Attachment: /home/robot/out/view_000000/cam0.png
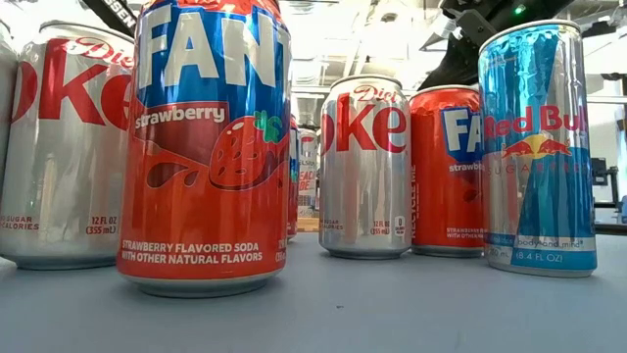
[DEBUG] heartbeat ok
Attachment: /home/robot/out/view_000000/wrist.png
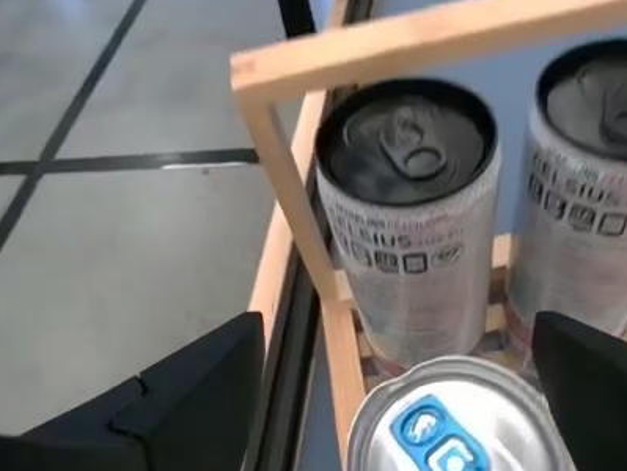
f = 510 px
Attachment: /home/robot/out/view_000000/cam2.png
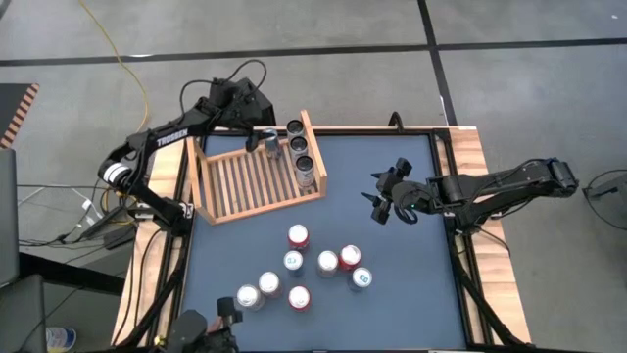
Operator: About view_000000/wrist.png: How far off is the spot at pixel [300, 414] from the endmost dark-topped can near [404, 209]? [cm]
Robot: 14.7 centimetres
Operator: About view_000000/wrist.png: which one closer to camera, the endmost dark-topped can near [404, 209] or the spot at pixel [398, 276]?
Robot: the endmost dark-topped can near [404, 209]
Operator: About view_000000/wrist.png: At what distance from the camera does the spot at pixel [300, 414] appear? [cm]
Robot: 24.8 centimetres
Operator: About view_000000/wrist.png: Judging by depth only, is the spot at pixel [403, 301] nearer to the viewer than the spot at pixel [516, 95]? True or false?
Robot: true
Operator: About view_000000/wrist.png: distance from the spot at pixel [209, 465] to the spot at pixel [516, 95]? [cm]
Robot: 40.3 centimetres
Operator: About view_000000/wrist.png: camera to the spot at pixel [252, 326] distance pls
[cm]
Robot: 9.8 centimetres
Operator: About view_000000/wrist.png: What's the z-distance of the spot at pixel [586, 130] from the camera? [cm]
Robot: 14.1 centimetres
